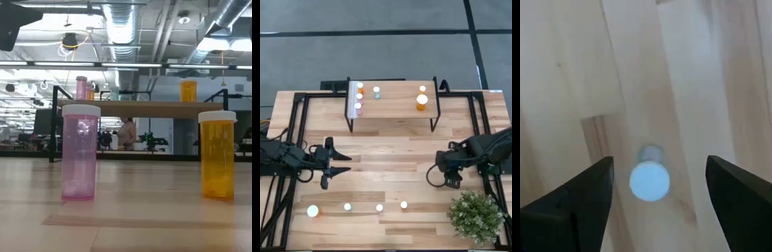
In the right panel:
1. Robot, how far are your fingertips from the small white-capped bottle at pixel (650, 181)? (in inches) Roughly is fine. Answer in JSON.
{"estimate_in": 2}
